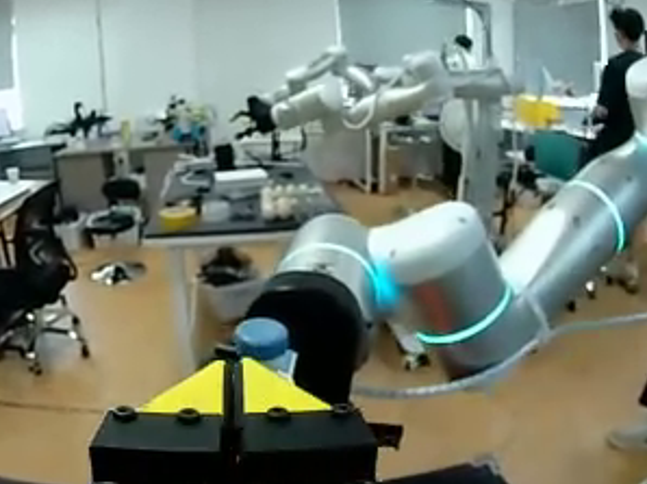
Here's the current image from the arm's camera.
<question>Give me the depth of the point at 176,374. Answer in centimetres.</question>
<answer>About 190.6 centimetres from the camera.</answer>
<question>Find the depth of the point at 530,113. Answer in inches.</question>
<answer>It's about 168.7 inches away.</answer>
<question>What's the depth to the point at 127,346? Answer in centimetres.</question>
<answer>Around 208.5 centimetres.</answer>
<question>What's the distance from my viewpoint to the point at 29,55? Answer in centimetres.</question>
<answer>The point at 29,55 sits about 400.6 centimetres away.</answer>
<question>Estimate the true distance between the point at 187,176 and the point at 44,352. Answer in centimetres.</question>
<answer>About 115.2 centimetres, straight-line.</answer>
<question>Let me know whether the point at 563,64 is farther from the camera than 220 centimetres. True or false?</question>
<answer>True</answer>
